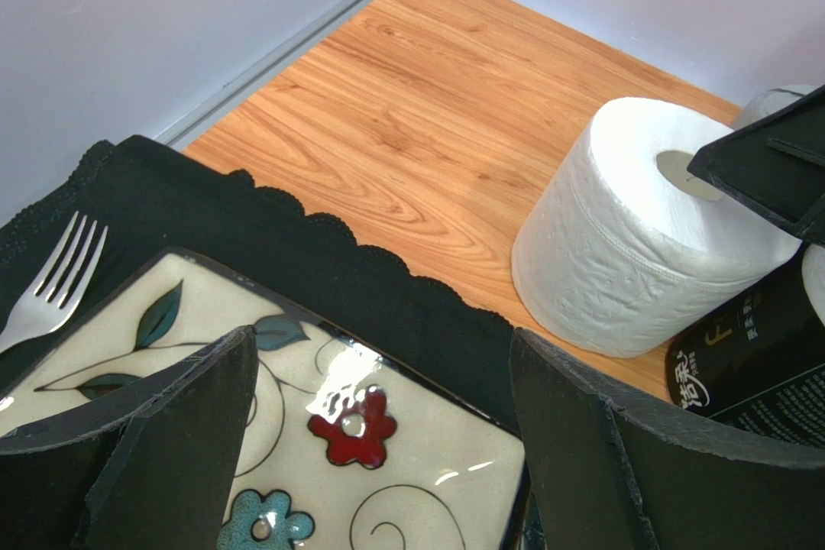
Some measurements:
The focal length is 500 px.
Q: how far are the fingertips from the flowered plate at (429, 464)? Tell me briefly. 10 centimeters away.
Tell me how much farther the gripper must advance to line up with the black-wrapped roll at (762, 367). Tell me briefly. Around 4 centimeters forward.
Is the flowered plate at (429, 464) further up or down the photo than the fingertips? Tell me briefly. In the photo, the flowered plate at (429, 464) appears further down.
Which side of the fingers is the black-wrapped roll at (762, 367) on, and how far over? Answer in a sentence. It's 18 centimeters to the right.
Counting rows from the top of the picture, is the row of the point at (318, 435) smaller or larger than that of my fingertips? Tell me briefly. The row number is larger for the point at (318, 435).
